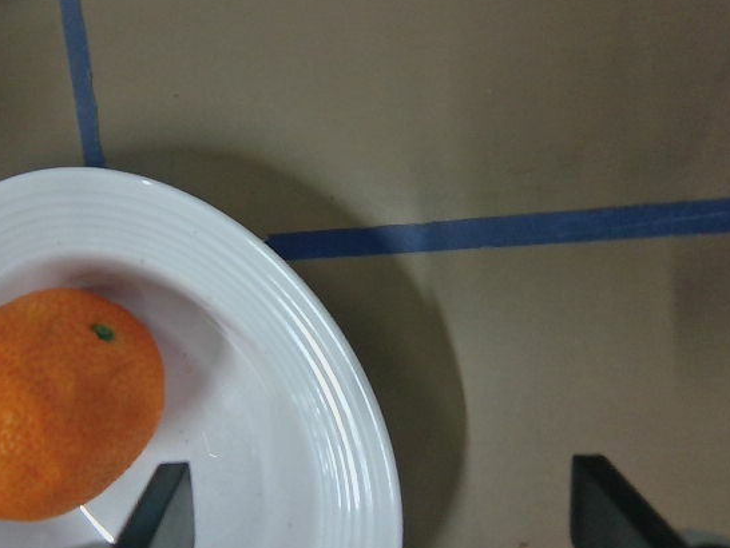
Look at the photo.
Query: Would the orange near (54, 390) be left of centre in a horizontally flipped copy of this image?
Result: No
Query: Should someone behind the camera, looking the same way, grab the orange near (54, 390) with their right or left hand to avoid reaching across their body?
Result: Left
